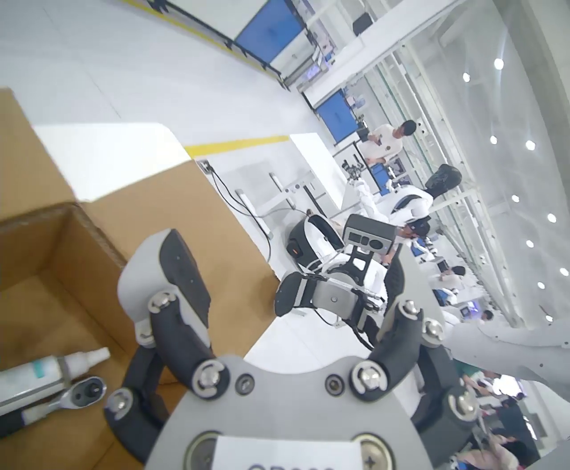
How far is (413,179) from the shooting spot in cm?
671.6

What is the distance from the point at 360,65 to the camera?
592.1cm

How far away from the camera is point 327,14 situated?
555.1 cm

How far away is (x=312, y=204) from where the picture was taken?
312.7cm

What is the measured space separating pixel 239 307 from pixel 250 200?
1.482 m

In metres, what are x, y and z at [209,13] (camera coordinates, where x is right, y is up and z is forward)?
(-1.011, 2.728, 2.416)

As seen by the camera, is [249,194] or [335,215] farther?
[335,215]

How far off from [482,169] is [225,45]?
7.965 metres

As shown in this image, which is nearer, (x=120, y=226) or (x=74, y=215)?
(x=74, y=215)

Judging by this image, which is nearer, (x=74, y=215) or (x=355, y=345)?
(x=74, y=215)

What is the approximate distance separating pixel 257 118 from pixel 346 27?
18.301 ft

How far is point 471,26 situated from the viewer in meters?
5.202

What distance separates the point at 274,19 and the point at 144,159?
14.098 ft

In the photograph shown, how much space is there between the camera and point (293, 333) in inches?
62.85

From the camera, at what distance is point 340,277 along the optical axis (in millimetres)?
317

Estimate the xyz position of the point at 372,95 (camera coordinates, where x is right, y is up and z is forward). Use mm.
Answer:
(2721, 4681, 6940)

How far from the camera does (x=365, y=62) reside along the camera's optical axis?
19.234 ft
